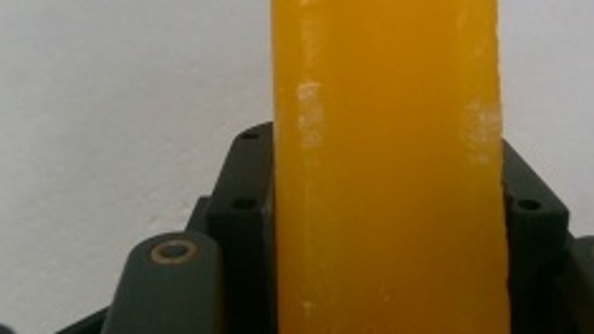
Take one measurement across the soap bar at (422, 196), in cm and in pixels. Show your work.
True size ≈ 3.3 cm
Edges: (277, 200), (502, 195)
Apparent size = √((502 − 277)² + (200 − 195)²) = 225 px
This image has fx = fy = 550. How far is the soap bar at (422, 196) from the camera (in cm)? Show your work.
Depth = focal length × true size / apparent size = 550 × 3.3 / 225 = 8.1 cm
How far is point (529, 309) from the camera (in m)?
0.084
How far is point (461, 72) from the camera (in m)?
0.078
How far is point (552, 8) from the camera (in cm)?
15.5
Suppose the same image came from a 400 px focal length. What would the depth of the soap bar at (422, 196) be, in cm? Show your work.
Depth = focal length × true size / apparent size = 400 × 3.3 / 225 = 5.9 cm
